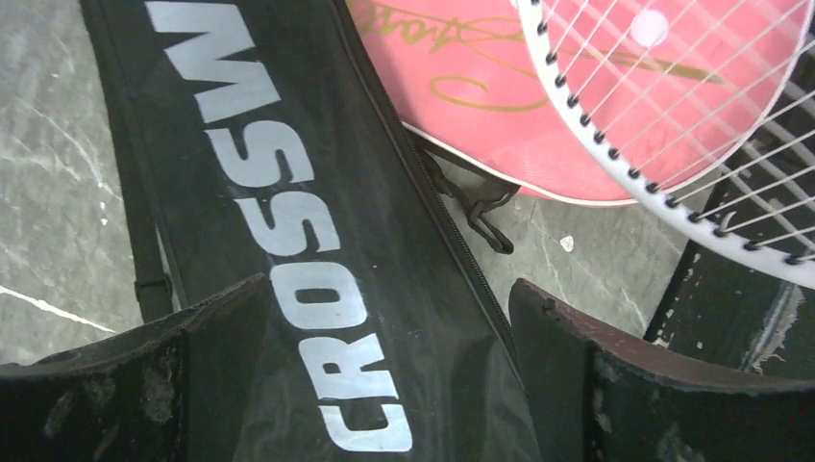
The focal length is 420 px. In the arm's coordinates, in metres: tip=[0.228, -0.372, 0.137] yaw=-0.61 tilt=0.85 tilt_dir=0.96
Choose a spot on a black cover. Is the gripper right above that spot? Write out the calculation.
Black cover: at (363, 241)
Where the gripper would land: (394, 258)
Offset right in the image ≈ -0.018 m
Offset up in the image ≈ 0.010 m
Image right, in the arm's axes = (cos(yaw), sin(yaw)) = (cos(-0.61), sin(-0.61)) = (0.820, -0.573)
Image up, in the arm's axes = (-sin(yaw), cos(yaw)) = (0.573, 0.820)
Move = offset right · image right + offset up · image up = -0.018 · (0.820, -0.573) + 0.010 · (0.573, 0.820) = (-0.009, 0.019) m
Goal = tip + move = (0.228, -0.372) + (-0.009, 0.019) = (0.219, -0.353) m
Distance to move = √((-0.009)² + 0.019²) = 0.021 m
Lined up (within 0.02 m)? 0.021 ≥ 0.02, so no
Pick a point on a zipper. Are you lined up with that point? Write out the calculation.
Zipper: at (378, 95)
Where the gripper would land: (394, 258)
Offset right in the image ≈ -0.010 m
Offset up in the image ≈ 0.087 m
Image right, in the arm's axes = (cos(yaw), sin(yaw)) = (cos(-0.61), sin(-0.61)) = (0.820, -0.573)
Image up, in the arm's axes = (-sin(yaw), cos(yaw)) = (0.573, 0.820)
Move = offset right · image right + offset up · image up = -0.010 · (0.820, -0.573) + 0.087 · (0.573, 0.820) = (0.042, 0.077) m
Goal = tip + move = (0.228, -0.372) + (0.042, 0.077) = (0.270, -0.295) m
Distance to move = √(0.042² + 0.077²) = 0.088 m
Lined up (within 0.02 m)? 0.088 ≥ 0.02, so no
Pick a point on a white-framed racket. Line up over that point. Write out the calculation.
White-framed racket: at (742, 38)
Where the gripper would land: (394, 258)
Offset right in the image ≈ 0.192 m
Offset up in the image ≈ 0.125 m
Image right, in the arm's axes = (cos(yaw), sin(yaw)) = (cos(-0.61), sin(-0.61)) = (0.820, -0.573)
Image up, in the arm's axes = (-sin(yaw), cos(yaw)) = (0.573, 0.820)
Move = offset right · image right + offset up · image up = 0.192 · (0.820, -0.573) + 0.125 · (0.573, 0.820) = (0.229, -0.008) m
Goal = tip + move = (0.228, -0.372) + (0.229, -0.008) = (0.457, -0.380) m
Distance to move = √(0.229² + (-0.008)²) = 0.229 m
Lined up to begin with (within 0.02 m)? 0.229 ≥ 0.02, so no
